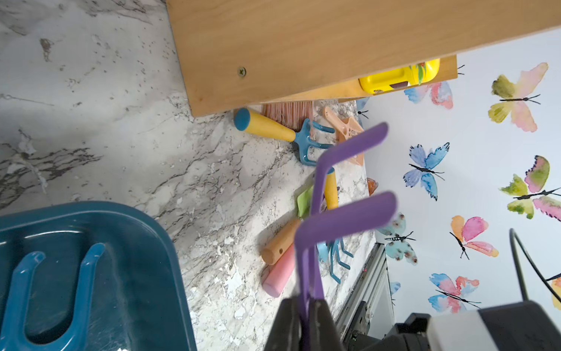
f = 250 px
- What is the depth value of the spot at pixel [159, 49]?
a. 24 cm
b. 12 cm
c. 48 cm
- a
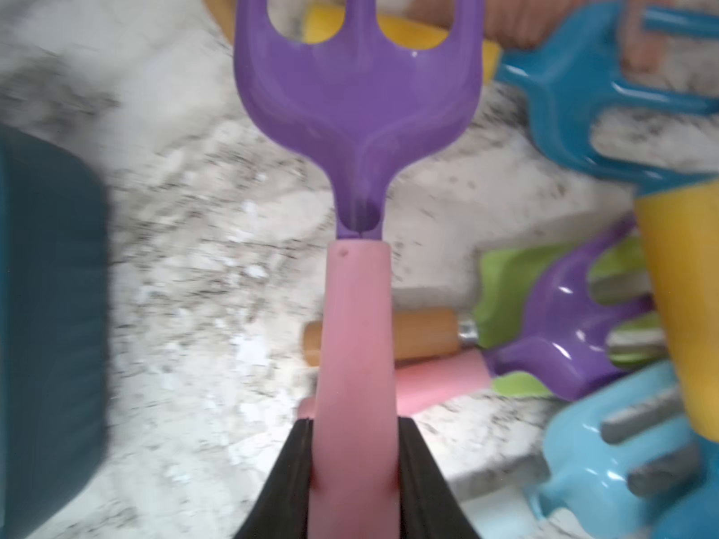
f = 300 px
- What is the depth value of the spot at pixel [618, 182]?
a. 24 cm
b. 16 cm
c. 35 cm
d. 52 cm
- b
